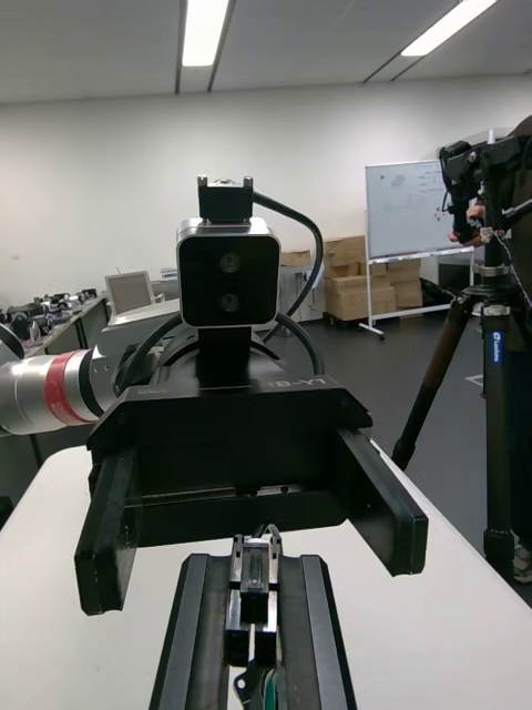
Question: does the camera sit more than 8 meters from point (130, 223)
Answer: Nope.

Question: does the camera sit more than 8 meters from point (402, 344)
Answer: Nope.

Question: does the camera sit more than 2 meters from point (196, 154)
Answer: Yep.

